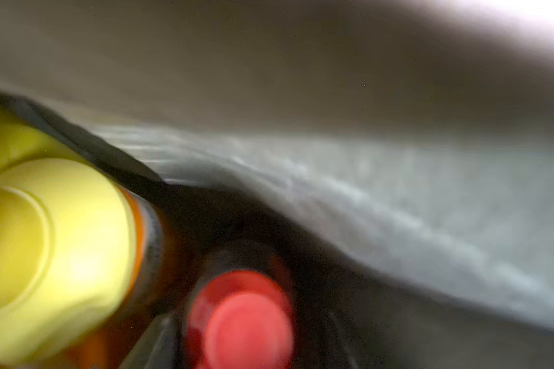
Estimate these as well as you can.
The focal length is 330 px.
In its own frame, the gripper should go toward the red-capped bottle seen at (x=241, y=333) by 0.1 inches to the left and 0.6 inches up.
